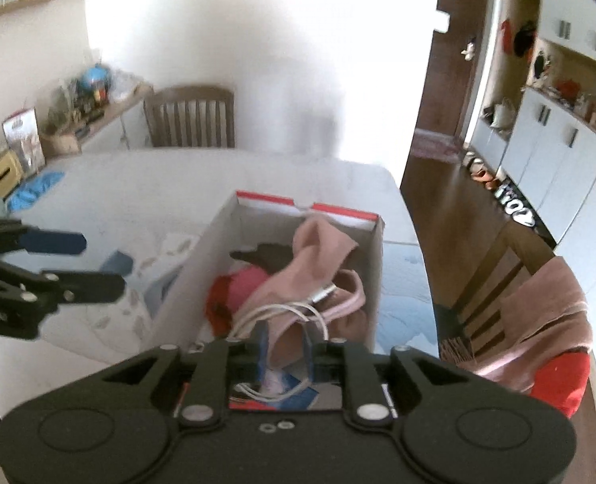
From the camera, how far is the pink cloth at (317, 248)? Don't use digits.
Thirty-four centimetres
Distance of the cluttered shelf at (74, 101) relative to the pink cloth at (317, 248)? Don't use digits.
One hundred thirty-six centimetres
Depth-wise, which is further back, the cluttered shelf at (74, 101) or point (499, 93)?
Point (499, 93)
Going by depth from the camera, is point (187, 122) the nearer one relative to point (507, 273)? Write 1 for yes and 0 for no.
0
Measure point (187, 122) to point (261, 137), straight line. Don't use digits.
Thirty-seven centimetres
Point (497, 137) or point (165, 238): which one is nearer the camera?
Point (165, 238)
